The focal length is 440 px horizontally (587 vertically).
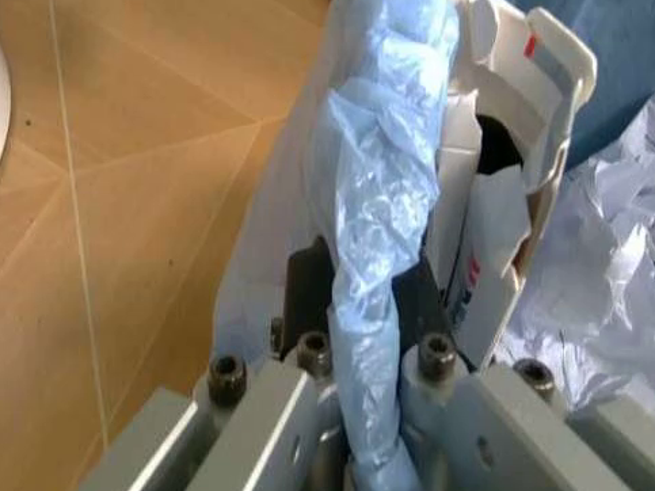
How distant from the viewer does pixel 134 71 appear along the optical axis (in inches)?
19.54

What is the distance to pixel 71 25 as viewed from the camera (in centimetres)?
50.1

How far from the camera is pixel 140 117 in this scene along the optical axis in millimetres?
476

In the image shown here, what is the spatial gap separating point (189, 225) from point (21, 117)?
0.202 metres

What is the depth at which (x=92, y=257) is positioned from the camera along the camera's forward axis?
16.28 inches

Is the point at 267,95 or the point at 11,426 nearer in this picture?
the point at 11,426

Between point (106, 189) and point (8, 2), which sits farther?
point (8, 2)

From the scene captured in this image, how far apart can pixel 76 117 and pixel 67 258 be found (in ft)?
0.416

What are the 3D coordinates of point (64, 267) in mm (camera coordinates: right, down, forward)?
(-247, 16, 404)

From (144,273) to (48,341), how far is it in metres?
0.091

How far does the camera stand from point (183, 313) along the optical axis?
0.412m

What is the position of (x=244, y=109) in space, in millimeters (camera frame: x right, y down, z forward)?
(-96, -118, 506)

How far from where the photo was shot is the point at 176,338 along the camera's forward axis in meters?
0.403

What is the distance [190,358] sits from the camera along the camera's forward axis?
39.9cm

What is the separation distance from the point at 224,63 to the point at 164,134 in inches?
4.10

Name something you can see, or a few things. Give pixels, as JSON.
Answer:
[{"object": "white carton", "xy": [514, 87]}]

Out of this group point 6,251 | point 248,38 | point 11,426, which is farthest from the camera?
point 248,38

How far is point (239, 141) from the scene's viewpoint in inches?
19.29
